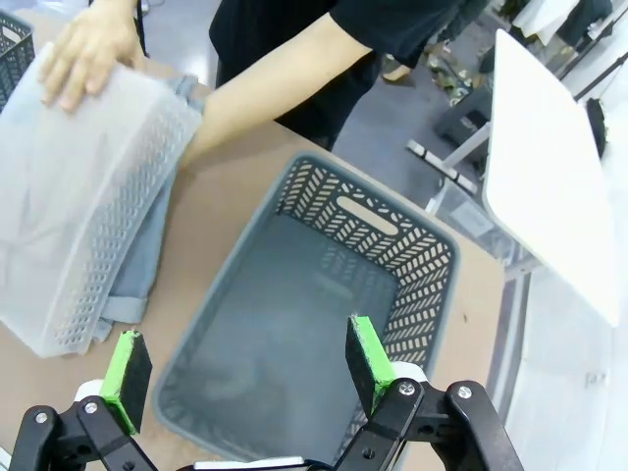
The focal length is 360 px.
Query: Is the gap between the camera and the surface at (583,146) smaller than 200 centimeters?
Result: Yes
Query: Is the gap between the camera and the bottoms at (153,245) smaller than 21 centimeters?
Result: No
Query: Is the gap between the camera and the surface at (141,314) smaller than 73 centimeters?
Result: Yes
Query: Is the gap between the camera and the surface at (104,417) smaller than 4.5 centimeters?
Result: No
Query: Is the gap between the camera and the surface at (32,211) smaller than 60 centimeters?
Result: Yes
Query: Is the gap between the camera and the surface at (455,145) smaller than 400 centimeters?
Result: Yes
